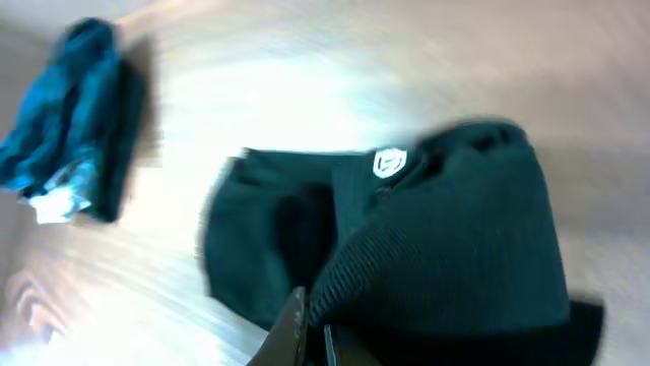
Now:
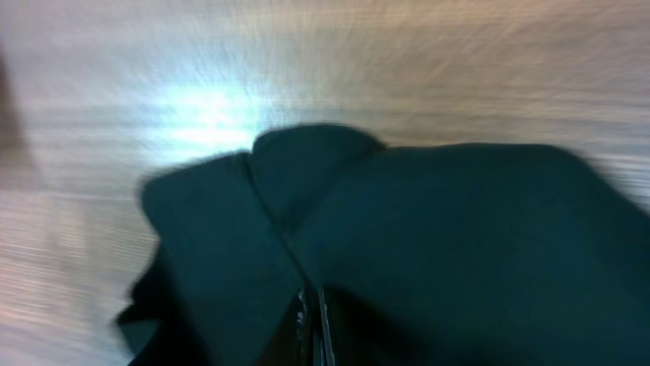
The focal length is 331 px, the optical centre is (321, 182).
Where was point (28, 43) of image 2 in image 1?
[167, 100]
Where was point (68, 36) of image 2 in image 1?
[181, 96]
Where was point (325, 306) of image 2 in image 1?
on the gripper
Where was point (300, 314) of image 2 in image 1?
on the gripper
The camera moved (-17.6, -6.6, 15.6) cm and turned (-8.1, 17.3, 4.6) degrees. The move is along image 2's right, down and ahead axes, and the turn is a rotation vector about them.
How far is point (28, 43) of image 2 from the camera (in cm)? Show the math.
Same point in image 1: (167, 100)
Lens distortion: small
With the camera's turn undone = (167, 100) rotated by (8.1, -17.3, -4.6) degrees = (-4, 43)
Shift in x = -4 - 28 = -32 px
Pixels from centre = -4 - 321 = -325 px
Depth = (focal length * move right - pixels from centre * move ahead) / shift = (331 * (-17.6) - (-325) * 15.6) / (-32) = (-5825.6 - (-5070)) / (-32) = -755.6 / (-32) = 23.6 cm
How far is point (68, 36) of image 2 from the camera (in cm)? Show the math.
Same point in image 1: (181, 96)
Lens distortion: small
With the camera's turn undone = (181, 96) rotated by (8.1, -17.3, -4.6) degrees = (17, 38)
Shift in x = 17 - 68 = -51 px
Pixels from centre = 17 - 321 = -304 px
Depth = (focal length * move right - pixels from centre * move ahead) / shift = (331 * (-17.6) - (-304) * 15.6) / (-51) = (-5825.6 - (-4742.4)) / (-51) = -1083.2 / (-51) = 21.2 cm
